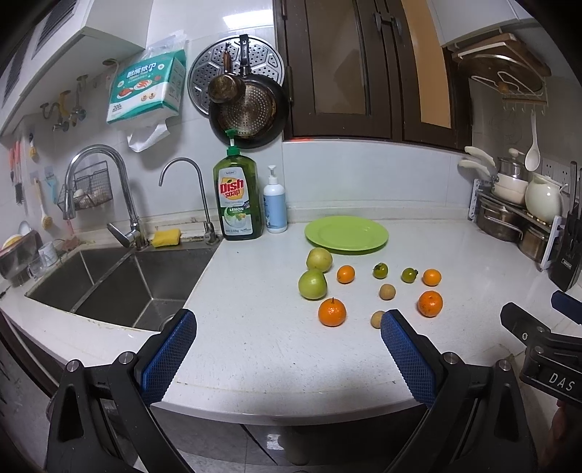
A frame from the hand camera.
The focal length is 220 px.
> Am I right that pixel <244, 65> is closer to the camera than pixel <250, 406>, or not?
no
> Is it the case that pixel <439, 287> lies farther from the camera than pixel <351, 337>?
yes
> From where this photo was taken, how far away is pixel <395, 404>? Measure in cm.
18.6 centimeters
> Guess how far pixel <226, 406> is from the lens. Measure in cm.
19.9 centimeters
